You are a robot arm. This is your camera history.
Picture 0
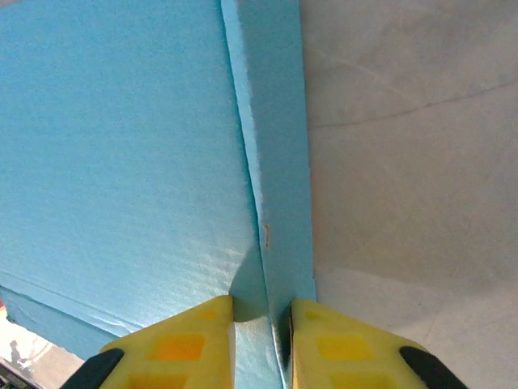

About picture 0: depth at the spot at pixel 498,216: 7.3 centimetres
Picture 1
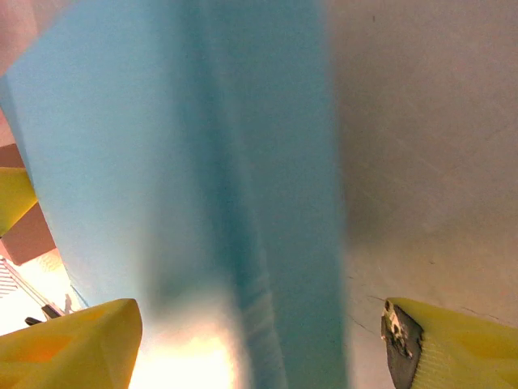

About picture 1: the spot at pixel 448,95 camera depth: 7.2 centimetres
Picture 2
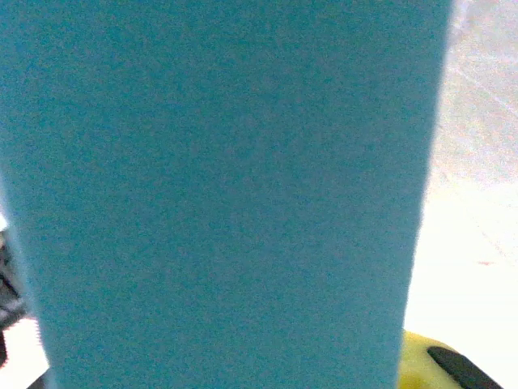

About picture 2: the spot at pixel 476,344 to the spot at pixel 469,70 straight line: 13.4 centimetres
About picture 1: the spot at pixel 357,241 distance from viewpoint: 10.3 centimetres
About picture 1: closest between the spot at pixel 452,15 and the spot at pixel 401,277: The spot at pixel 452,15
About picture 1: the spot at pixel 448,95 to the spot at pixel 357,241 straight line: 5.0 centimetres
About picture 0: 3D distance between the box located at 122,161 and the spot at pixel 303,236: 6.1 centimetres
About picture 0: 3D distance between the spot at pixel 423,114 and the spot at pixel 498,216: 3.0 centimetres
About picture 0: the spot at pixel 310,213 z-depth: 9.3 centimetres
